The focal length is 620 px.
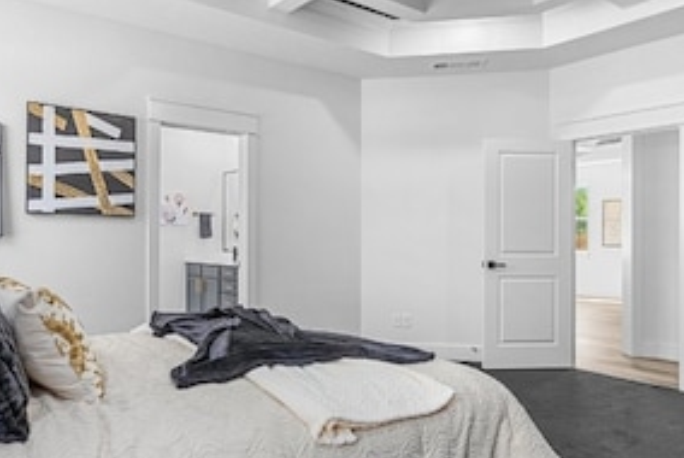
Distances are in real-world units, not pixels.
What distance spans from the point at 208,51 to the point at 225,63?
17cm

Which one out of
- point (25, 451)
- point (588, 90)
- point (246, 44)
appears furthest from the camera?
point (588, 90)

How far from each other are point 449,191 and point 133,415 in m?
4.45

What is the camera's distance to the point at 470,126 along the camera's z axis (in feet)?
18.4

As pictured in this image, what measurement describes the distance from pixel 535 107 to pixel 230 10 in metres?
2.94

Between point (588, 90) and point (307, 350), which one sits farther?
point (588, 90)

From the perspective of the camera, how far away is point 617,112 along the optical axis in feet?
16.9

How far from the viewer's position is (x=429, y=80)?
5586 mm

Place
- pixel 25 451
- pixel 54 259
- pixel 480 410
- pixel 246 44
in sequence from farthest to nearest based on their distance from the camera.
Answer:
pixel 246 44 > pixel 54 259 > pixel 480 410 > pixel 25 451

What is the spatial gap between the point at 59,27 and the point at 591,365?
4.89 metres

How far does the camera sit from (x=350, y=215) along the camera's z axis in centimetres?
542

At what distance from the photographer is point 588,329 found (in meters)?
7.50

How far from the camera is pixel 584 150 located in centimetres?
971

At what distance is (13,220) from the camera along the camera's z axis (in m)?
3.43

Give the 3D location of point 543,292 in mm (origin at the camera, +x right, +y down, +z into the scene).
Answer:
(1629, 544, 5415)

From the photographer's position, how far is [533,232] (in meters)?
5.43

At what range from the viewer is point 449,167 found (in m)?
5.57

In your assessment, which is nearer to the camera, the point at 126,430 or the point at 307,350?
the point at 126,430

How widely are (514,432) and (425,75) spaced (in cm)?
417

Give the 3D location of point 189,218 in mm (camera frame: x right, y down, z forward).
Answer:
(-1562, -100, 6030)

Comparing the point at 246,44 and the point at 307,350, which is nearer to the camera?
the point at 307,350

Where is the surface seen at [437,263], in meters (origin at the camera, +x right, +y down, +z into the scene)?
(0.78, 0.31, 5.54)

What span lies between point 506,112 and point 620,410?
8.75 feet
